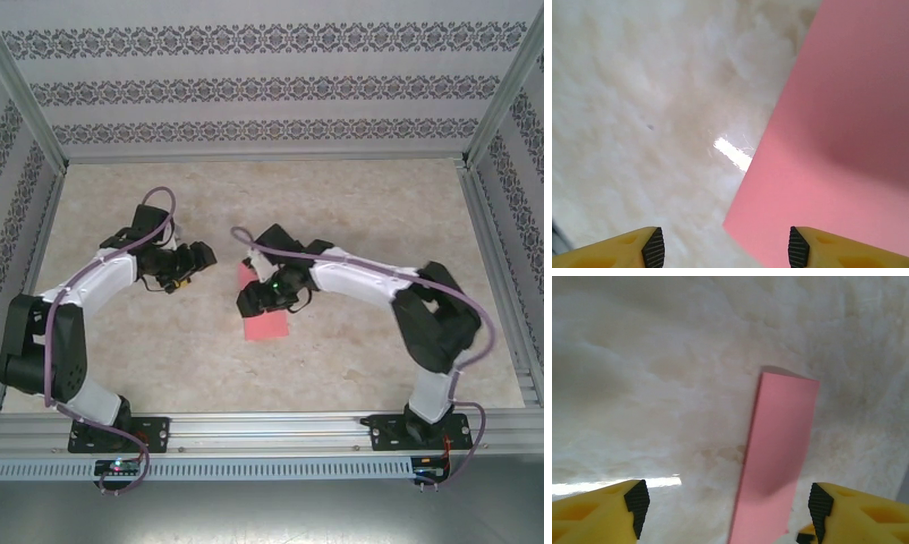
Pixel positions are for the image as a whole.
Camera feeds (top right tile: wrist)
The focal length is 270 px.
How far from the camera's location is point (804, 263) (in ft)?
0.25

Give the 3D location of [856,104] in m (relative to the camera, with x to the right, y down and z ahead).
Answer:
(0.057, -0.013, 0.122)

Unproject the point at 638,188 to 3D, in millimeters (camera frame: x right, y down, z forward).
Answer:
(-71, 42, 204)

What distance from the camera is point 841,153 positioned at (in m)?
0.13

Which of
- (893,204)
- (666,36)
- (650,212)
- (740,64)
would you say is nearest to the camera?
(893,204)

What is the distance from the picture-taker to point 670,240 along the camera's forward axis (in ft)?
0.65

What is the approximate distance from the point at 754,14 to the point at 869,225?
119mm

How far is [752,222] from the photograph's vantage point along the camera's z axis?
15.9cm

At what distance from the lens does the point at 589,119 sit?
219mm

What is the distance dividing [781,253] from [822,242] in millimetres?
85

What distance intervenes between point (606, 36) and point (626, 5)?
30 mm

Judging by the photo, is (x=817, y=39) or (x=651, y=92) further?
(x=651, y=92)

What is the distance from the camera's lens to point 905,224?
12.0 centimetres

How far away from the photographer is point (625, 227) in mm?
221

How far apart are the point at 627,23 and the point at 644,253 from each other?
0.524 ft

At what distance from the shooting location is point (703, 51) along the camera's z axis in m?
0.16

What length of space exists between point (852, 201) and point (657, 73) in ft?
0.45

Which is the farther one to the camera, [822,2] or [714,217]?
[714,217]

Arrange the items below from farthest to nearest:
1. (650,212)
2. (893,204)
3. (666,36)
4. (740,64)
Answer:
(650,212), (666,36), (740,64), (893,204)

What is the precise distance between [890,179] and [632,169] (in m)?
0.17

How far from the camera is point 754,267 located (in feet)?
0.54

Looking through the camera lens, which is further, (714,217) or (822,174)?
(714,217)

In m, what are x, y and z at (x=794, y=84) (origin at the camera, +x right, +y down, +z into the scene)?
(0.032, -0.024, 0.134)
